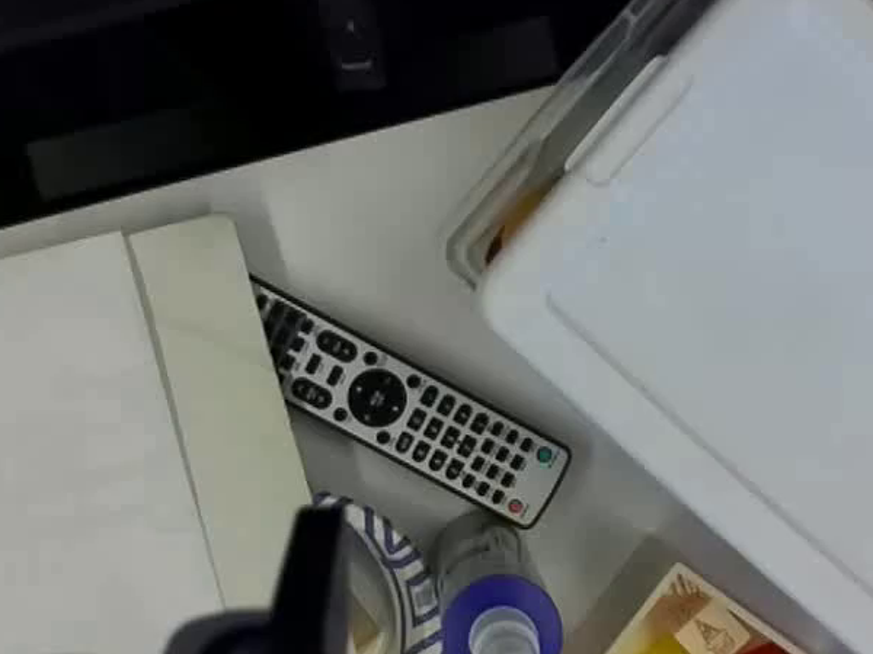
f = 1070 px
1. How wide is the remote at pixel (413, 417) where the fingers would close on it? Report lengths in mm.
Best guess: 49 millimetres.
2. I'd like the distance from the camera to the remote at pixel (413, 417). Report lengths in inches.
21.9 inches.
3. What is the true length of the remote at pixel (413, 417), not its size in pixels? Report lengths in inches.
I'd put the remote at pixel (413, 417) at 6.7 inches.
